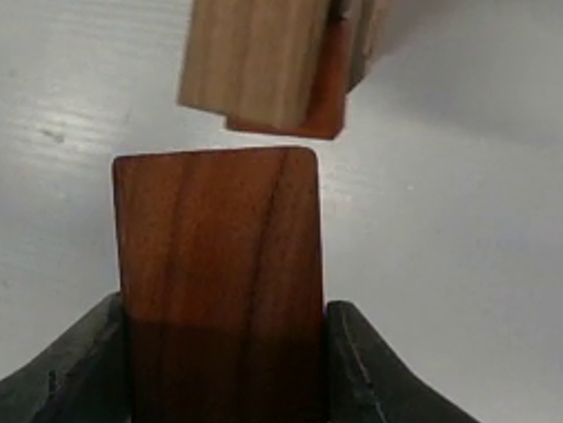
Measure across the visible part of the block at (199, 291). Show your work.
Actual size ≈ 3.0 cm
Edge pixels: (122, 296), (322, 285)
Apparent size = sqrt((322 - 122)^2 + (296 - 285)^2) = 200 px
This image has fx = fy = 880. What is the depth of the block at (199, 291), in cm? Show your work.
Depth = focal length * actual size / apparent size = 880 * 3.0 / 200 = 13.2 cm
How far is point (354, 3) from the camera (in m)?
0.22
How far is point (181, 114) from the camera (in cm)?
35.9
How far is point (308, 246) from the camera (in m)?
0.13
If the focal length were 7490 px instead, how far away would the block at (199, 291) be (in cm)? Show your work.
Depth = focal length * actual size / apparent size = 7490 * 3.0 / 200 = 112.3 cm
